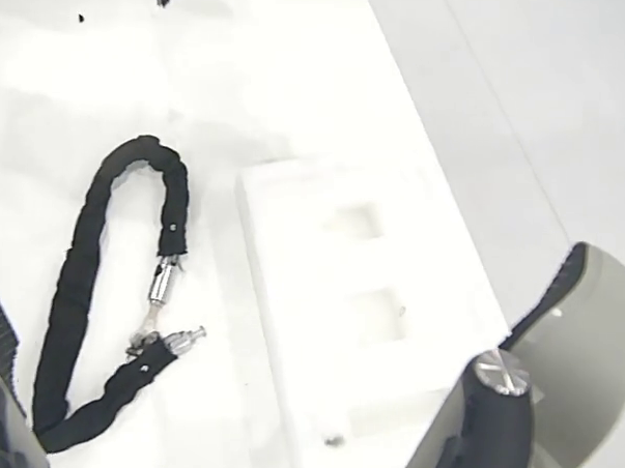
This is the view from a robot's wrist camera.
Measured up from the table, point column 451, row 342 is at 0.026m.
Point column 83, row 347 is 0.000m above the table.
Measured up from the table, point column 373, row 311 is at 0.024m.
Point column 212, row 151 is 0.000m above the table.
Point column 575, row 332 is 0.378m above the table.
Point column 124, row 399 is 0.017m above the table.
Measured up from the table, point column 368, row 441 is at 0.028m.
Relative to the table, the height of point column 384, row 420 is 0.027m.
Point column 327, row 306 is 0.026m above the table.
